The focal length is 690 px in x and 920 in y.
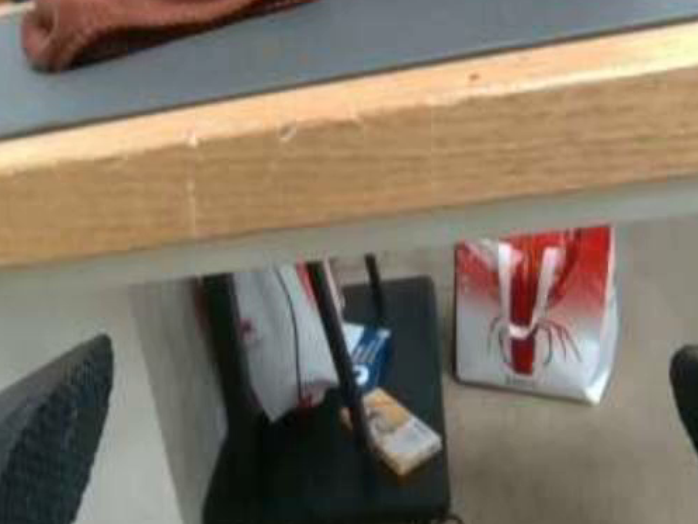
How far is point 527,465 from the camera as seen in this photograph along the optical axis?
1.264 m

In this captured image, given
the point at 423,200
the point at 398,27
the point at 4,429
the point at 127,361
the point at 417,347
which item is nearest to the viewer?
the point at 4,429

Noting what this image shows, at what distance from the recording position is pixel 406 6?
276 millimetres

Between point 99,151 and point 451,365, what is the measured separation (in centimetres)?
140.5

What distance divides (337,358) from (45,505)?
1.068m

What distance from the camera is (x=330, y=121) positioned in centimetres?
17.6

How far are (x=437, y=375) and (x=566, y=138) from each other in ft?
4.073

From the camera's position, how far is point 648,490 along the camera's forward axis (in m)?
1.170

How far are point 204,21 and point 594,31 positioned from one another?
0.175 meters

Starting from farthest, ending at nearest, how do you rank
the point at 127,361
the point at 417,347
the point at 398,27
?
the point at 417,347, the point at 127,361, the point at 398,27

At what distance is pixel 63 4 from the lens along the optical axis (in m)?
0.282

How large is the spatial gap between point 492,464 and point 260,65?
1138 mm

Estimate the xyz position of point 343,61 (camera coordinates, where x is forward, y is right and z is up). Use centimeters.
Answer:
(21.8, -0.2, 4.6)

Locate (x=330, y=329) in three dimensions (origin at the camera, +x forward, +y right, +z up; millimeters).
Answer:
(1137, -29, -86)

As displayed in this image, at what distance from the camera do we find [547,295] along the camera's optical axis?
4.481 feet

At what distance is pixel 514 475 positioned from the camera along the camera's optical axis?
49.21 inches

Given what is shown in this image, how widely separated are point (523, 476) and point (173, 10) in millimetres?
1082

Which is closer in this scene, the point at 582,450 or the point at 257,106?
the point at 257,106

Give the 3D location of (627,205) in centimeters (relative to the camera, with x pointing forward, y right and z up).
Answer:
(18.1, 7.2, 1.1)

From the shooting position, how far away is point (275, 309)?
4.091 feet

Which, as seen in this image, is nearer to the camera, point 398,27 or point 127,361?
point 398,27

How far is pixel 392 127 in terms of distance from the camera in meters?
0.175
